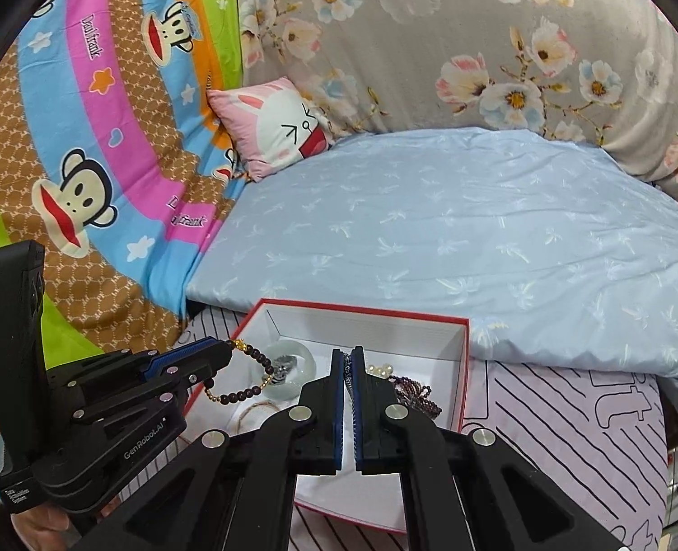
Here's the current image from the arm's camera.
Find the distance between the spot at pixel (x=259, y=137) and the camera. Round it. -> Looks like 75 centimeters.
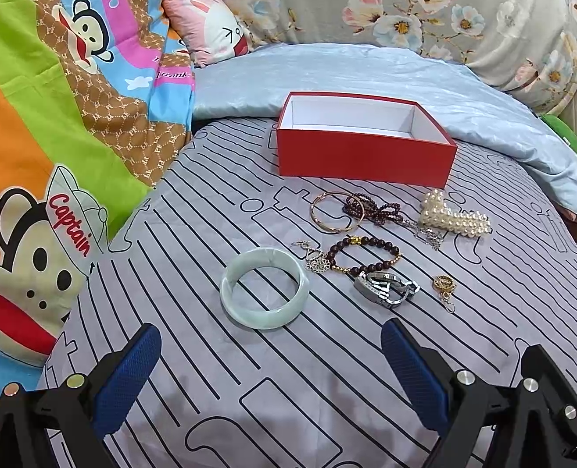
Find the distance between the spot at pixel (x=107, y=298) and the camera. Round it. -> Looks like 21 centimeters.
